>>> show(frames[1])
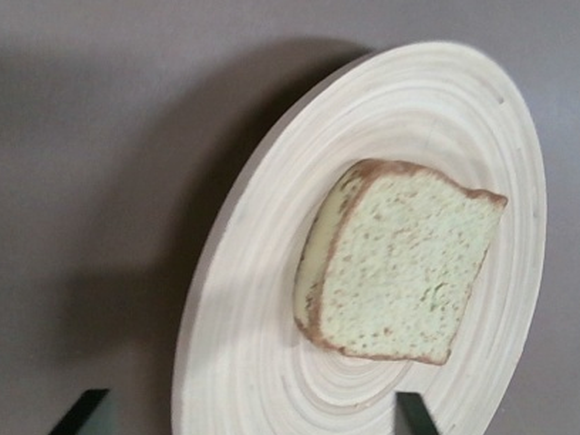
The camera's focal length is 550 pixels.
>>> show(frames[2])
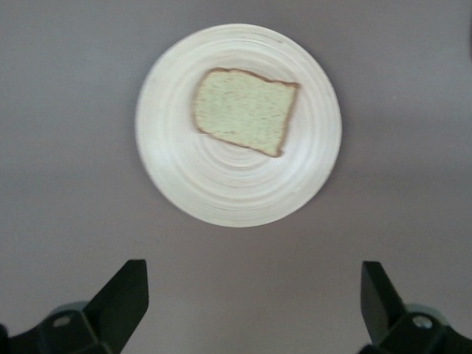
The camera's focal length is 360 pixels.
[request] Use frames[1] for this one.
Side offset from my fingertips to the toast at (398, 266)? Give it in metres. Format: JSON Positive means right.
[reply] {"right_m": 0.070}
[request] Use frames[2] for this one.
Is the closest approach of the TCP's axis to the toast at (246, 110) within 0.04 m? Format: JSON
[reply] {"answer": false}
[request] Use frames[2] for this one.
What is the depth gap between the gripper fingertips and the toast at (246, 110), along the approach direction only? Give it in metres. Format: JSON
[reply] {"answer_m": 0.382}
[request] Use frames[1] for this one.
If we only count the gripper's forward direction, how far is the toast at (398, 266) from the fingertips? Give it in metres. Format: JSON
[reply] {"answer_m": 0.138}
